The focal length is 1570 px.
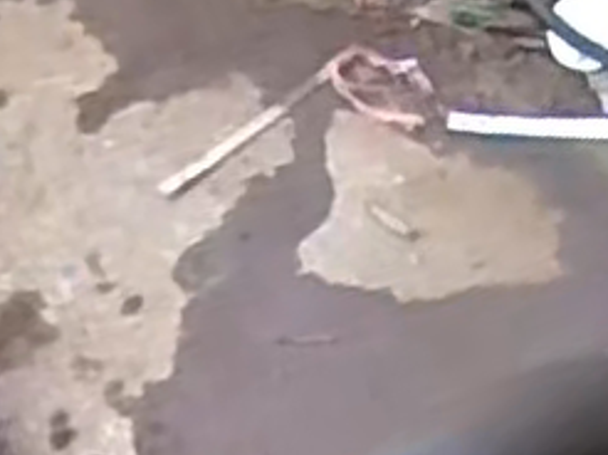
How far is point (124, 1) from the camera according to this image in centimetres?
61.8

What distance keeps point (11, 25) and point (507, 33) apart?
19.3cm

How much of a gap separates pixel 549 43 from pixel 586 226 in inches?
3.02

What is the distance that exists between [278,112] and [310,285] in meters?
0.073

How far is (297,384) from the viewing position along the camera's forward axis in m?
0.543

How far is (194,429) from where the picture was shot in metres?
0.539

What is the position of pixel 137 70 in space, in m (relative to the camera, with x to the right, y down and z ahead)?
(-0.063, -0.060, 0.606)

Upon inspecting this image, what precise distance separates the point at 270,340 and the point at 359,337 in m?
0.031

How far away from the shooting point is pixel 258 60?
60.2cm

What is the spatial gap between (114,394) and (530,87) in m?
0.188

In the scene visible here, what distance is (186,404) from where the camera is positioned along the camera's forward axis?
543 mm

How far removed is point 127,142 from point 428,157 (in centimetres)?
11.2

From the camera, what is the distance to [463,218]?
0.564 meters

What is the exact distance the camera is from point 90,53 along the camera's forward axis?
61.0 cm

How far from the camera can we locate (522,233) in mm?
558

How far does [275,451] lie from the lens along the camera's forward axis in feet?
1.746

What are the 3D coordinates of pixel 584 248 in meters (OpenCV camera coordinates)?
(0.100, 0.008, 0.553)

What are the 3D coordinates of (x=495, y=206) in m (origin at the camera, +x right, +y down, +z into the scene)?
(0.069, -0.007, 0.565)
